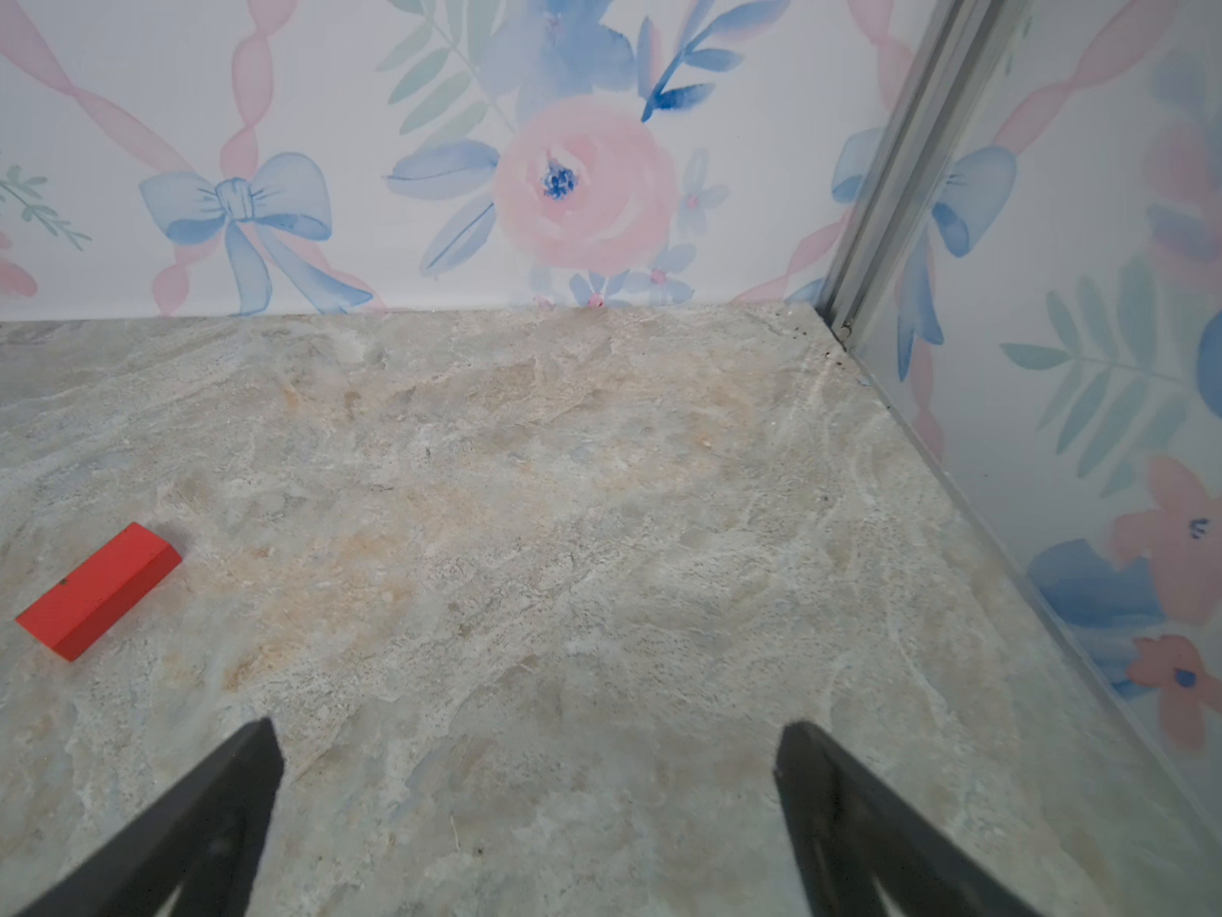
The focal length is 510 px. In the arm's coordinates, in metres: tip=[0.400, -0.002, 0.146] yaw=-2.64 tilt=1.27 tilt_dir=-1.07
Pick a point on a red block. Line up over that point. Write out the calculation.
Red block: at (108, 584)
Going straight down, the gripper lands at: (545, 892)
Error right in the picture ≈ -0.214 m
Error up in the picture ≈ 0.108 m
Picture right, in the arm's axes = (cos(yaw), sin(yaw)) = (cos(-2.64), sin(-2.64)) = (-0.877, -0.481)
Picture up, in the arm's axes = (-sin(yaw), cos(yaw)) = (0.481, -0.877)
Move = error right × picture right + error up × picture up = -0.214 × (-0.877, -0.481) + 0.108 × (0.481, -0.877) = (0.240, 0.008) m
Target = tip + move = (0.400, -0.002) + (0.240, 0.008) = (0.640, 0.006) m
Length of the move = √(0.240² + 0.008²) = 0.240 m
Already lined up (within 0.02 m)? 0.240 ≥ 0.02, so no
